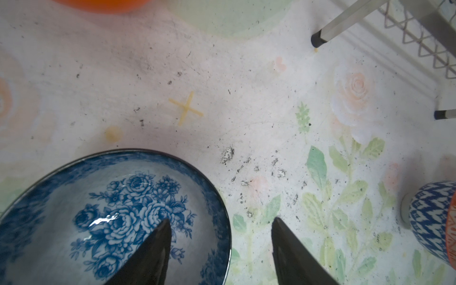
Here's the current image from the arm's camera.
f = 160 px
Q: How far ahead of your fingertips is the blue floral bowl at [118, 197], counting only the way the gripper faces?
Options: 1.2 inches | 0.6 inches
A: 1.2 inches
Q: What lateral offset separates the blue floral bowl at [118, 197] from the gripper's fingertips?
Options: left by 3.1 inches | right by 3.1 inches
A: left by 3.1 inches
